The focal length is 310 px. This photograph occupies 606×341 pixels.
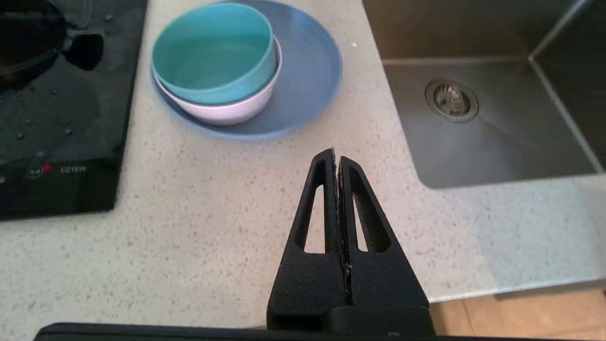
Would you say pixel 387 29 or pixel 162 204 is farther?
pixel 387 29

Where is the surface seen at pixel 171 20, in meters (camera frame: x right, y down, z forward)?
(-0.164, -0.191, 0.378)

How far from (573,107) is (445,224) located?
1.929ft

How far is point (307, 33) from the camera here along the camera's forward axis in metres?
0.37

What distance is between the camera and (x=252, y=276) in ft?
0.83

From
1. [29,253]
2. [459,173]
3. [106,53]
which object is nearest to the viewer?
[29,253]

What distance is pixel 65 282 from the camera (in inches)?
9.44

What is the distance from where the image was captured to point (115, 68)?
0.33 metres

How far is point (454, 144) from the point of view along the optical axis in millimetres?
614

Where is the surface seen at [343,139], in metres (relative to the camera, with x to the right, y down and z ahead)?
(0.042, -0.037, 0.324)

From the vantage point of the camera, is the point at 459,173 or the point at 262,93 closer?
the point at 262,93

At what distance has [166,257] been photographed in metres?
0.26

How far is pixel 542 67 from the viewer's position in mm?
706

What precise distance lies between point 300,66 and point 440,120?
403mm

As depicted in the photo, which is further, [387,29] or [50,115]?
[387,29]

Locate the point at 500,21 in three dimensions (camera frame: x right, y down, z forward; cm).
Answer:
(40.5, -31.5, 62.7)

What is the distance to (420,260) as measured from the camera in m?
0.27

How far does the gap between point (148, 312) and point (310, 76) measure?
10.95 inches

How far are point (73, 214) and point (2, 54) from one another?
213 mm

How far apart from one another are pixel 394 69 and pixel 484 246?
1.651ft

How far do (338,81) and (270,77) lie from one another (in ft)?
0.26

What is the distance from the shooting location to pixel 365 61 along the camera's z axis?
0.38 m

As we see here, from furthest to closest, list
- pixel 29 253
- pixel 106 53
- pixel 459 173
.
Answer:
pixel 459 173
pixel 106 53
pixel 29 253
